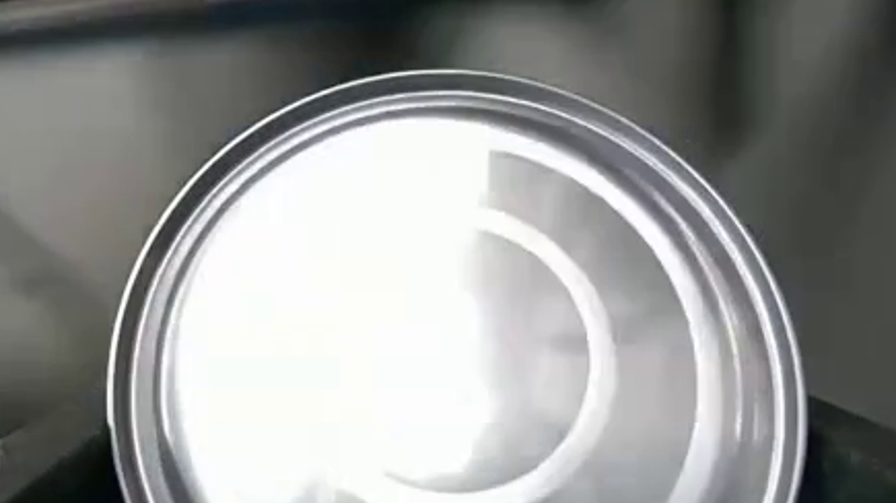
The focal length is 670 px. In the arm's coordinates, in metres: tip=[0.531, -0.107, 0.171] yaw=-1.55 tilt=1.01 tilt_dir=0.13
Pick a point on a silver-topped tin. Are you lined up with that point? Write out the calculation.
Silver-topped tin: at (458, 349)
Spot straight below the gripper: (440, 388)
Gap right in the picture ≈ 0.004 m
Gap up in the picture ≈ -0.001 m
Picture right, in the arm's axes = (cos(yaw), sin(yaw)) = (cos(-1.55), sin(-1.55)) = (0.021, -1.000)
Picture up, in the arm's axes = (-sin(yaw), cos(yaw)) = (1.000, 0.021)
Move = gap right × picture right + gap up × picture up = 0.004 × (0.021, -1.000) + (-0.001) × (1.000, 0.021) = (-0.001, -0.004) m
Goal = tip + move = (0.531, -0.107) + (-0.001, -0.004) = (0.530, -0.111) m
Distance to move = √((-0.001)² + (-0.004)²) = 0.004 m
Lined up (within 0.02 m)? 0.004 < 0.02, so yes
